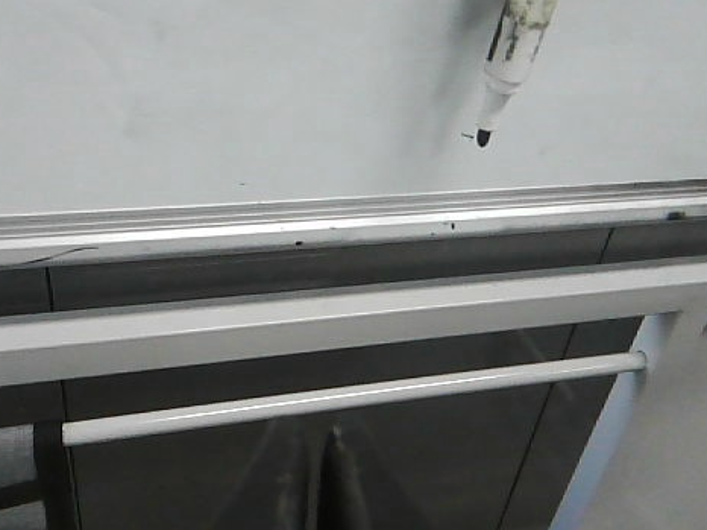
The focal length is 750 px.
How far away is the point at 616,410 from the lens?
1.421 ft

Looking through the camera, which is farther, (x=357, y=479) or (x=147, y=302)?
(x=147, y=302)

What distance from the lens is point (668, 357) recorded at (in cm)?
40.3

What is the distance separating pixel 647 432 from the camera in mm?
456

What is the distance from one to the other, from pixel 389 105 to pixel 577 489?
0.319 meters

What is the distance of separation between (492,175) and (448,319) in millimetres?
70

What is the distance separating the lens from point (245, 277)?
298mm

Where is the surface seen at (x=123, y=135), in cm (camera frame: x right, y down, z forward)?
(-7.5, -4.2, 24.2)

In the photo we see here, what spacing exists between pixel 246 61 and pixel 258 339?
0.118 meters

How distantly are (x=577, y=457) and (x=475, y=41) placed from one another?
299mm

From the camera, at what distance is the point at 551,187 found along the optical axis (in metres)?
0.311

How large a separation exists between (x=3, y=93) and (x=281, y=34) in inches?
3.42

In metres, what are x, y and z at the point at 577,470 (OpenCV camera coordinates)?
(0.138, 0.127, 0.476)

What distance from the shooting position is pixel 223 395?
1.103 feet

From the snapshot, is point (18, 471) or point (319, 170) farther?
point (18, 471)

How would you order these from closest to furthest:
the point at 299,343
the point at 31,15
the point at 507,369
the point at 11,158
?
the point at 31,15 → the point at 11,158 → the point at 299,343 → the point at 507,369

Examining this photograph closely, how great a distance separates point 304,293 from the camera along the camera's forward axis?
31.4 centimetres

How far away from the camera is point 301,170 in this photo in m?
0.270

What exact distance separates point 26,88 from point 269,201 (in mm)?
90

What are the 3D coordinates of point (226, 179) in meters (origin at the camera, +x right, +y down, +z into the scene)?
(-0.045, -0.030, 0.263)

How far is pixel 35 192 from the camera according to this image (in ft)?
0.802

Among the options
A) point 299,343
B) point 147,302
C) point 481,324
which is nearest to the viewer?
point 147,302
